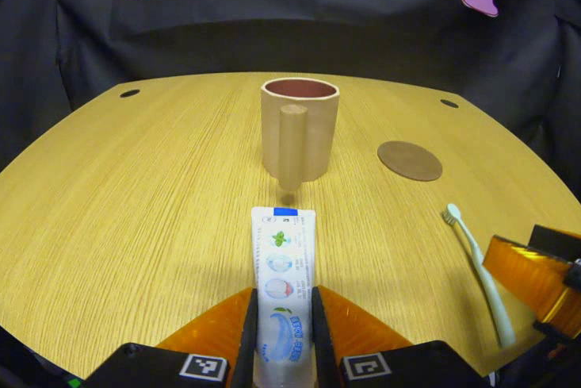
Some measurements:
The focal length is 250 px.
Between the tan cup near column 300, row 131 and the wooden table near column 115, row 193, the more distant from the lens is the wooden table.
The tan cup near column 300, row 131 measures 63 millimetres across.
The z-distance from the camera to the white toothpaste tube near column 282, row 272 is 138 millimetres.
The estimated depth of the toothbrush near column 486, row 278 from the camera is 151 millimetres.
